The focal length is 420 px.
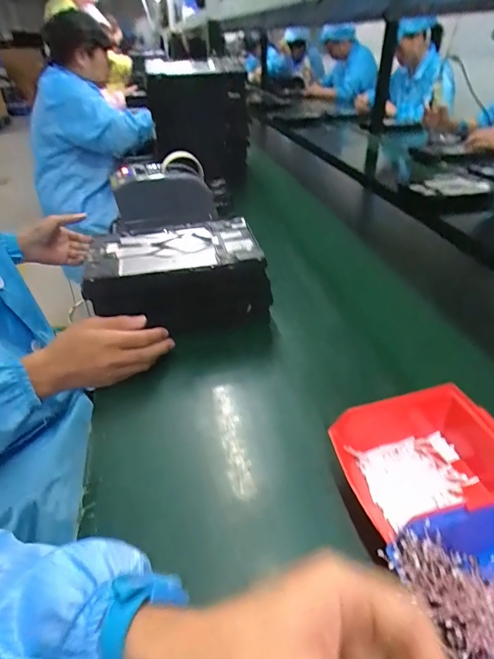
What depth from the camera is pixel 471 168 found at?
1.28 metres

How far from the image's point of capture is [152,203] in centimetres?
93.0

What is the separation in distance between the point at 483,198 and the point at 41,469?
117.5 cm

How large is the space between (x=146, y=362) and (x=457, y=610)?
0.40m

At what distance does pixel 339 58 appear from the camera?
91.80 inches

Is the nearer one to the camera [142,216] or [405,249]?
[142,216]

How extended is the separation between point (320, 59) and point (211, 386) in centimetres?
243.9

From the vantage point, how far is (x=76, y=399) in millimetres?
691

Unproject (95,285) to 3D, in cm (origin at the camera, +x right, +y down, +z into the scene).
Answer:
(-19.6, -5.7, 54.8)

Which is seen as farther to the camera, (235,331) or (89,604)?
(235,331)

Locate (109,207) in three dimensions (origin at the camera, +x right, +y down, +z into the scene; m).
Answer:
(-0.531, -0.472, 1.635)

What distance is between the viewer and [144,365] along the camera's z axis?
535 mm

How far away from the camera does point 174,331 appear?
609mm

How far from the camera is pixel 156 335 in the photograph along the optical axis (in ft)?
1.77

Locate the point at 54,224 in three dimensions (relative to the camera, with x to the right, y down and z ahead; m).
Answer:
(-0.385, -0.210, 0.849)

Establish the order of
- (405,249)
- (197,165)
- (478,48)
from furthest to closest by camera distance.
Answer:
(405,249) → (478,48) → (197,165)

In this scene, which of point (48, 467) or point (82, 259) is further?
point (82, 259)

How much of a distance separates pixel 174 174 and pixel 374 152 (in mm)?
1136

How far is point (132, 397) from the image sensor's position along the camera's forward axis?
53.6 cm

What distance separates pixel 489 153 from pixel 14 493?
5.149ft

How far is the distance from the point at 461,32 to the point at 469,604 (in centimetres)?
154.2

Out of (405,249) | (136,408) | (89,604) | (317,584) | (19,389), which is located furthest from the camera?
(405,249)

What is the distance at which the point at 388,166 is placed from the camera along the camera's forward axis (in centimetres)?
188.2
